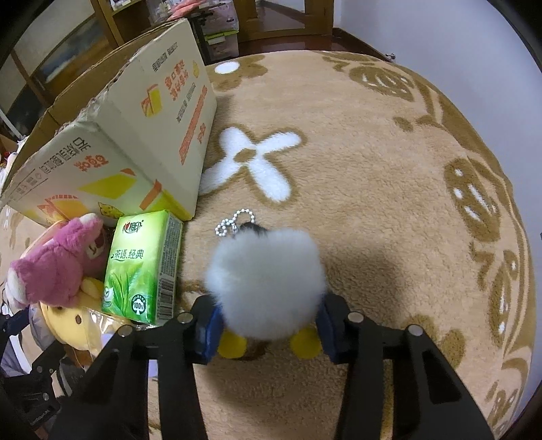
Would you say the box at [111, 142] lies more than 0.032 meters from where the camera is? Yes.
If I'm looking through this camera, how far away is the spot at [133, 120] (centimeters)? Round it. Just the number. 7
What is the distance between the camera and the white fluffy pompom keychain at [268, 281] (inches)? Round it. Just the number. 4
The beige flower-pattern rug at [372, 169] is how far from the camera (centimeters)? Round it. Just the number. 14
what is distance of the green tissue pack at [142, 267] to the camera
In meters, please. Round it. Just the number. 0.11
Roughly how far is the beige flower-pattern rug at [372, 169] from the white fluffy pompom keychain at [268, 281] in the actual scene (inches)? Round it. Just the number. 5
